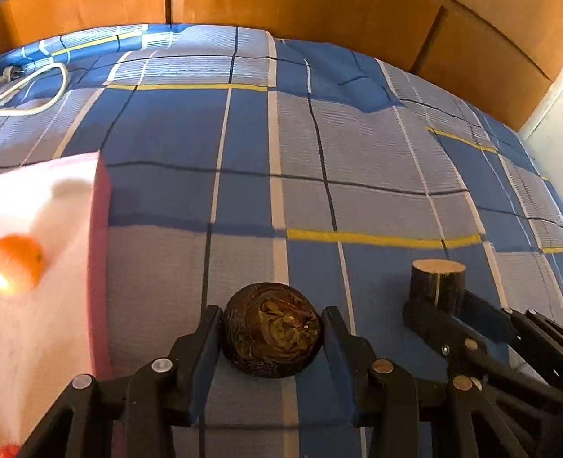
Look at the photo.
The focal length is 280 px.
**Question:** Less than 0.31 meters between the lens and pixel (82, 255)? Return a boolean.
**Answer:** True

**Question:** Which one's nearer, pixel (272, 63) or pixel (329, 230)? Answer in a sentence.
**Answer:** Pixel (329, 230) sits closer.

**Question:** In this image, which is closer: pixel (163, 99) or pixel (467, 369)? Answer in a sentence.
**Answer:** It's pixel (467, 369).

**Question:** What distance is pixel (414, 355) from the camera at? Answer in a sentence.
**Answer:** It's roughly 0.136 meters from the lens.

**Question:** depth from camera for pixel (53, 255)
Tell me briefly.
**Answer:** Estimated at 0.119 meters.

**Question:** If I drew a straight line from pixel (272, 63) to pixel (467, 369), how long would it be? Answer in a sentence.
**Answer:** My estimate is 0.292 meters.

